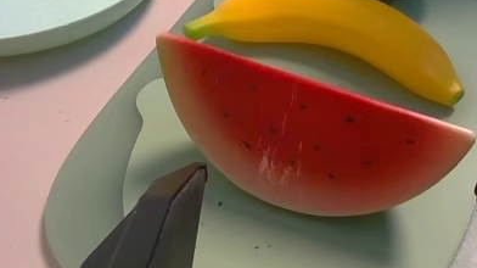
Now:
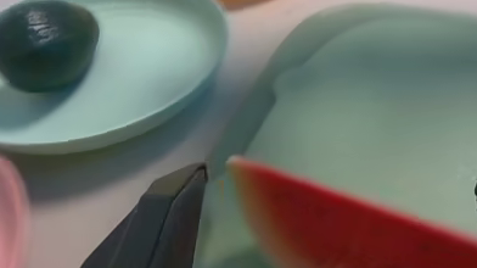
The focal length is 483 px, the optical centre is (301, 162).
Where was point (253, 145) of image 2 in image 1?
hidden
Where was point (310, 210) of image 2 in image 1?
[242, 80]
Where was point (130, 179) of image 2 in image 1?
[58, 82]
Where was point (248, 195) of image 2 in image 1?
[179, 70]
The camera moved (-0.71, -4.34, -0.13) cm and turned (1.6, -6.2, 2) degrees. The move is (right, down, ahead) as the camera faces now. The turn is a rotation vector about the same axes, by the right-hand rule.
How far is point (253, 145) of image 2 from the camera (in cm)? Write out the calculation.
Match in image 1: hidden, so can't triangulate
Depth ≈ 29.8 cm
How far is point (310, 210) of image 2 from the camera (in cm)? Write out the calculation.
Match in image 1: (242, 80)
Lens distortion: small
Corrected for the turn = (242, 80) rotated by (-1.6, 6.2, -2) degrees = (292, 96)
Shift in y = 96 - 210 = -114 px
Pixels from centre = 96 - 162 = -66 px
Depth = (focal length * move down - pixels from centre * move ahead) / shift = (483 * (-4.34) - (-66) * (-0.13)) / (-114) = (-2096.22 - 8.58) / (-114) = -2104.8 / (-114) = 18.5 cm
